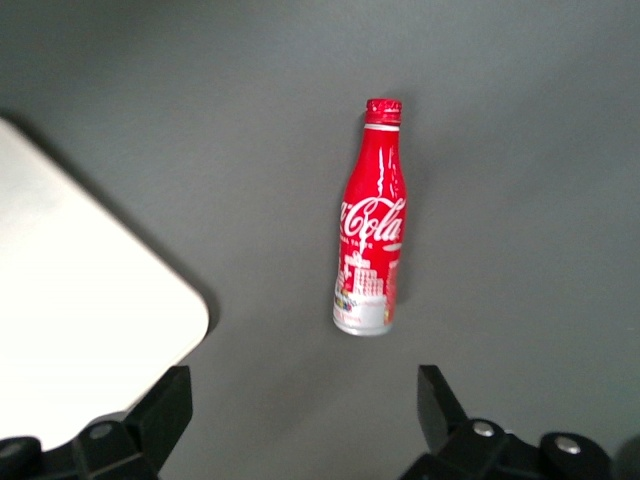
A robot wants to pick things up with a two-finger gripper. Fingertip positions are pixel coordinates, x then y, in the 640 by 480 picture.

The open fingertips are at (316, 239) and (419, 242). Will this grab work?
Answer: Yes

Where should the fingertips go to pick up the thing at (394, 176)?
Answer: [[326, 217], [414, 222]]

